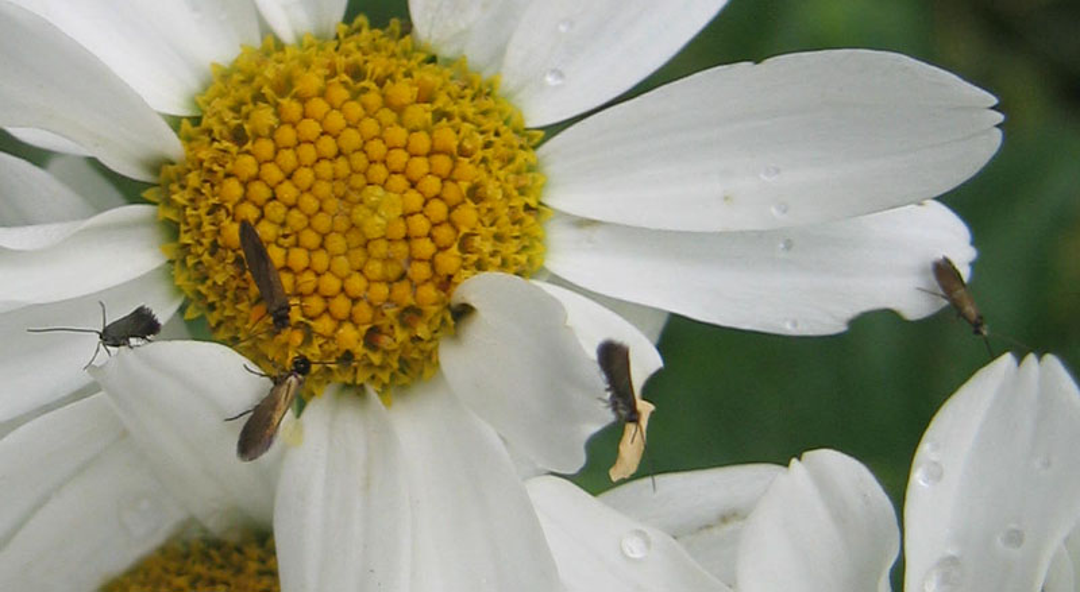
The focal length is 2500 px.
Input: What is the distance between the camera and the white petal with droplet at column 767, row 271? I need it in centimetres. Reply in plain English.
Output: The white petal with droplet at column 767, row 271 is at a depth of 10.1 centimetres.
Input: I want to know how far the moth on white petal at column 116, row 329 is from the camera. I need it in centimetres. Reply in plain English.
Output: In this image, the depth of the moth on white petal at column 116, row 329 is roughly 9.5 centimetres.
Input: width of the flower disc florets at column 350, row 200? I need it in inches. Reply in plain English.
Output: The width of the flower disc florets at column 350, row 200 is 0.6 inches.
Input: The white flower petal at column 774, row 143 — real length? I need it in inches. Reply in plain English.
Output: The longest side of the white flower petal at column 774, row 143 is approximately 0.7 inches.
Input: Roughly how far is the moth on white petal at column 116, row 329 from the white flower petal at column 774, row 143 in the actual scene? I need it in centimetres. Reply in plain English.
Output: The 3D distance between the moth on white petal at column 116, row 329 and the white flower petal at column 774, row 143 comes to 2.7 centimetres.
